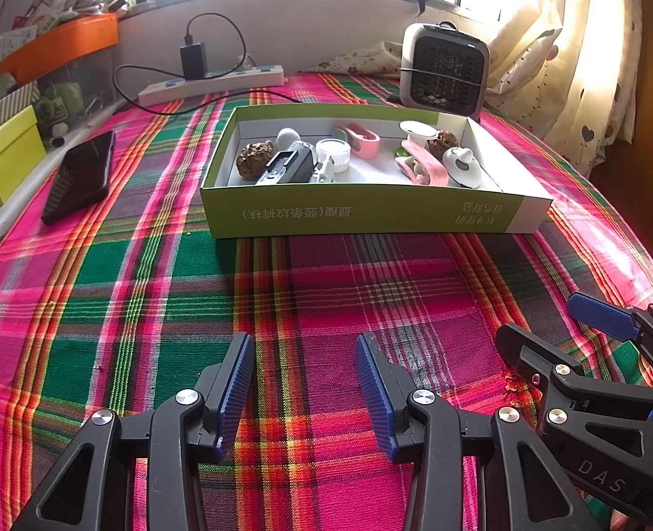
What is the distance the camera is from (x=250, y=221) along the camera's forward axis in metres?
0.158

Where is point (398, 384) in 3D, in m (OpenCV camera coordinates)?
(0.023, 0.037, 0.085)

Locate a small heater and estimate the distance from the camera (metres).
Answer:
[445,69], 0.292 metres

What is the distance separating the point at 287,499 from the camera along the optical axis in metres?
0.082

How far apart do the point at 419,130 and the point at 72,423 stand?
30.4 centimetres

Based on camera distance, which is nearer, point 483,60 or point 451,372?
point 451,372

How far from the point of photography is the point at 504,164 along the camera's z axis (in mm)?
219

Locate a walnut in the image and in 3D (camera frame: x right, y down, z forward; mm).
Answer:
(253, 160), at (-49, -73, 191)

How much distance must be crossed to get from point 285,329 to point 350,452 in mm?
62

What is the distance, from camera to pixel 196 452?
0.060 meters

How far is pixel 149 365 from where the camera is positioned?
0.112m

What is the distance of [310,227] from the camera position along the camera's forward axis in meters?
0.166

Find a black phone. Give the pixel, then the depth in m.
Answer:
(80, 175), 0.206 m

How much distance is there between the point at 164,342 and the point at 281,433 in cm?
6.9

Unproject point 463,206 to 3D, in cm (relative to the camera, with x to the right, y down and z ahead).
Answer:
(8.4, -3.6, 16.5)

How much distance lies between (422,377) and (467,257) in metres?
0.088

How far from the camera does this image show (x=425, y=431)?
0.066m

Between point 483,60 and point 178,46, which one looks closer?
point 483,60

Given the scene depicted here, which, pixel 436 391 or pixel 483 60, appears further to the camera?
pixel 483 60

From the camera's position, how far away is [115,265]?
0.149 m
